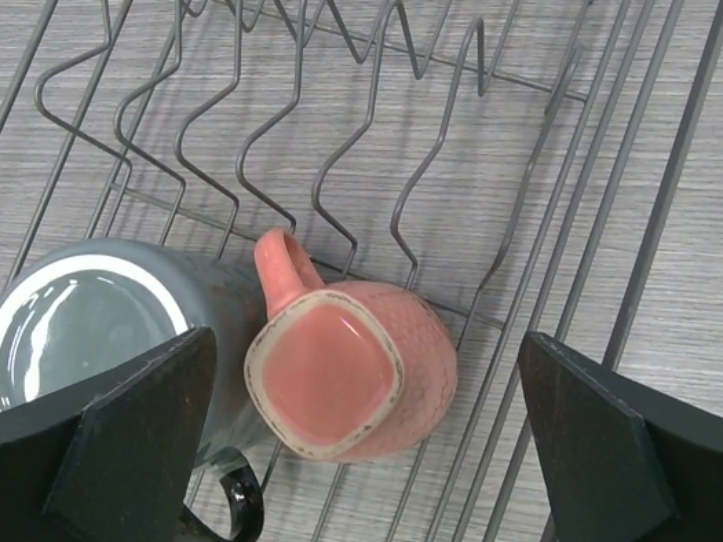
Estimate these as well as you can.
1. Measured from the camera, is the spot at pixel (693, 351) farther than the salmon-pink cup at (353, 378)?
Yes
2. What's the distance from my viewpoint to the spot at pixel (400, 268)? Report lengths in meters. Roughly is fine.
Approximately 0.26 m
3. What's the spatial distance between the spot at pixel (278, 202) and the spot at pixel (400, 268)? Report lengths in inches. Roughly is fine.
Approximately 3 in
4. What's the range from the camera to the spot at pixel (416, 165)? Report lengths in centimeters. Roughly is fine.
Approximately 27 cm
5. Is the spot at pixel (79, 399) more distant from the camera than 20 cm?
No
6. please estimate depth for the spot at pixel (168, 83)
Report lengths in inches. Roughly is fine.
Approximately 12 in
